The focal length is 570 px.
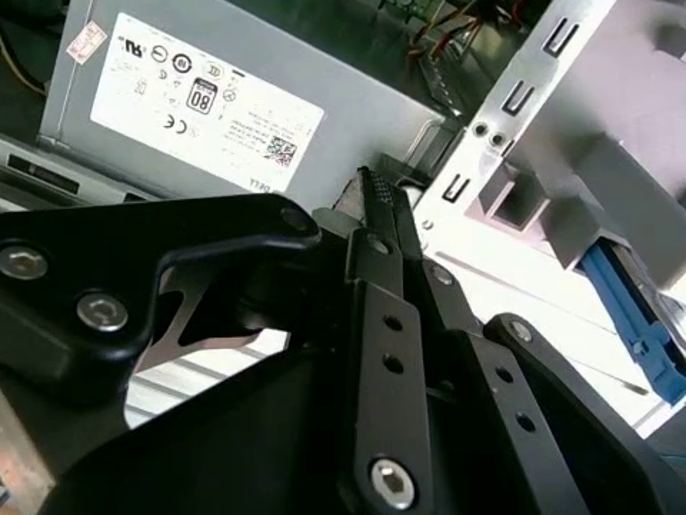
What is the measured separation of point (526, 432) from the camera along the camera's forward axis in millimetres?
82

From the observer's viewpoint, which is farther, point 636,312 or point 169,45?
point 636,312

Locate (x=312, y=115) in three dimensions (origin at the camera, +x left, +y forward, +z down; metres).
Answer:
(0.011, 0.203, -0.051)

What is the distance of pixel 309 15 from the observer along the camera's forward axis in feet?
0.77

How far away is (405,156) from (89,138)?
118 mm

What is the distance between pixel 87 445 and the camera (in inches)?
2.66

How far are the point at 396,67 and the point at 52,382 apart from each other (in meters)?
0.19

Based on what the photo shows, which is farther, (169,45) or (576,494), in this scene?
(169,45)

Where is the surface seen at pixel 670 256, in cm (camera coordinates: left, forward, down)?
(-15.1, 26.1, 0.0)

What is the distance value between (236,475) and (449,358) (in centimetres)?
4.9

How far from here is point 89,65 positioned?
194 millimetres

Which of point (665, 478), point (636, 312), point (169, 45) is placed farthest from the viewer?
point (636, 312)

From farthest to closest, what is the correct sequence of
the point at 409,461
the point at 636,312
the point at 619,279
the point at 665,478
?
the point at 619,279, the point at 636,312, the point at 665,478, the point at 409,461

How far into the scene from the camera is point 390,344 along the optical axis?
0.09 metres

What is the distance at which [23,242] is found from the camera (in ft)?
0.25

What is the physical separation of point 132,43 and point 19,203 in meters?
0.08

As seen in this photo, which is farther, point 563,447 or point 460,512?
point 563,447

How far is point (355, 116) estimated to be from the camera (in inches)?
7.98

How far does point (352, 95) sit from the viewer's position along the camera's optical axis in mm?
199

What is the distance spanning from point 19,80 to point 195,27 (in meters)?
0.13

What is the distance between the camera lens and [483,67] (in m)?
0.26

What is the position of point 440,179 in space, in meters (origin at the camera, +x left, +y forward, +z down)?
(-0.035, 0.202, -0.028)

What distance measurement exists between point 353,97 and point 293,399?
14.3 cm
